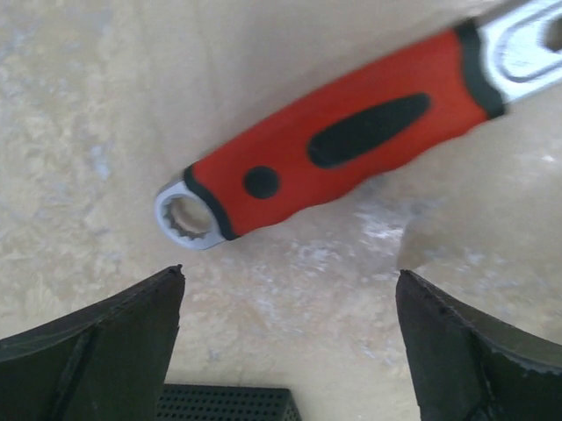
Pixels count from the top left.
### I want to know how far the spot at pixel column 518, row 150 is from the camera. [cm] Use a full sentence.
The spot at pixel column 518, row 150 has a depth from the camera of 11.8 centimeters.

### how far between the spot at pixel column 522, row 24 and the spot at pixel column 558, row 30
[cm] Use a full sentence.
The spot at pixel column 522, row 24 and the spot at pixel column 558, row 30 sit about 1.3 centimeters from each other.

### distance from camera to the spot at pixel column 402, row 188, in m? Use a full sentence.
The spot at pixel column 402, row 188 lies at roughly 0.135 meters from the camera.

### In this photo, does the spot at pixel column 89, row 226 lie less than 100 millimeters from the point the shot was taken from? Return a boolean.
false

